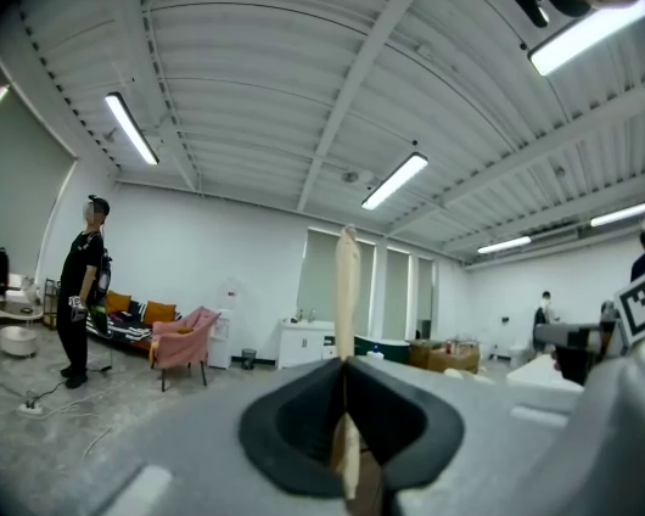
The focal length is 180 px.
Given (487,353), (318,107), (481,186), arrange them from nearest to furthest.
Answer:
(318,107)
(481,186)
(487,353)

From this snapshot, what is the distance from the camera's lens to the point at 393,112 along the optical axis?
133.2 centimetres

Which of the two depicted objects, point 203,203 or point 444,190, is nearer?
point 444,190

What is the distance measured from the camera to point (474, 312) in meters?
3.825

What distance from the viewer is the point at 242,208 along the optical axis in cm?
300.3

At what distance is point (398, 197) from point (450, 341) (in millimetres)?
2463

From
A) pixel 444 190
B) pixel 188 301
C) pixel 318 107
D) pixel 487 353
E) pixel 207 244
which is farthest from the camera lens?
pixel 487 353

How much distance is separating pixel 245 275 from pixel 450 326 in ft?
15.381

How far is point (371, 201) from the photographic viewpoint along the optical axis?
2.301 m

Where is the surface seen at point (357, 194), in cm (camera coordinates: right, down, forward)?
(51.5, -97.3, 268.2)

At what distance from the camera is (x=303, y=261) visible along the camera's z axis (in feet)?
10.334

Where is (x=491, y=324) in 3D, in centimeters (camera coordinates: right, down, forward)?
(410.8, 159.4, 329.5)

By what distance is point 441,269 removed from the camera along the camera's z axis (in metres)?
3.992

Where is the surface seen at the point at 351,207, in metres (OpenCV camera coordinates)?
(0.483, -0.872, 3.080)

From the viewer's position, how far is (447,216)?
8.945 ft

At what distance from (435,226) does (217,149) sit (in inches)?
148.78

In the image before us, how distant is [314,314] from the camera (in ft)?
9.520

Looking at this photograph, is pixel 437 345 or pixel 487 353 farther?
pixel 487 353

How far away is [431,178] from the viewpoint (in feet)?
6.640

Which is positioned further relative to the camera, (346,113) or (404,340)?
(404,340)

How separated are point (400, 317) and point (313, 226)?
8.445 ft

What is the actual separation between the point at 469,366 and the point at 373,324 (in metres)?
1.829

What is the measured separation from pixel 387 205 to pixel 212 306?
316.9 centimetres
